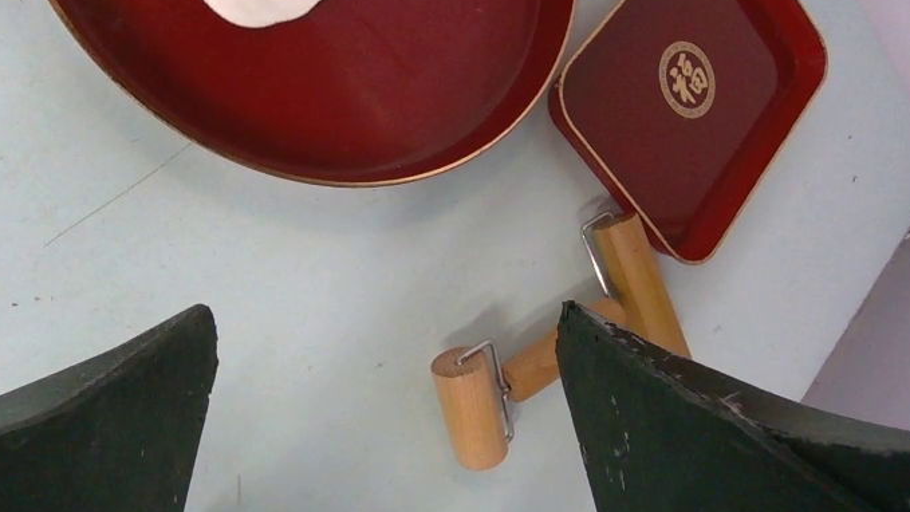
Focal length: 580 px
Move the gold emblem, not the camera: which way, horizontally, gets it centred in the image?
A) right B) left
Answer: B
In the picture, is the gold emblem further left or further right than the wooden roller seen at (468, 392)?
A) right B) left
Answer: A
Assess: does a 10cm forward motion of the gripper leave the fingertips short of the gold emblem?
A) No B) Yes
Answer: B
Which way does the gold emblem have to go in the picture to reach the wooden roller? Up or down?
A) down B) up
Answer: A
